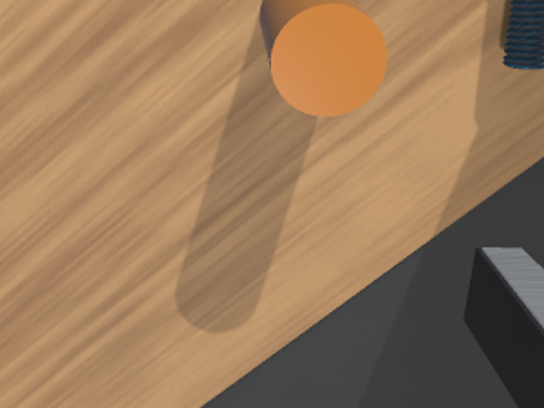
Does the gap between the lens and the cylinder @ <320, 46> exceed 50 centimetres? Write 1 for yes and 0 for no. 0
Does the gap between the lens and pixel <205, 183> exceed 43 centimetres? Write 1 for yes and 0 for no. 0
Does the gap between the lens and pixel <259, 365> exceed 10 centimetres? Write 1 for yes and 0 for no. 1
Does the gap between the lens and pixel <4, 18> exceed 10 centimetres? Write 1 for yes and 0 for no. 1
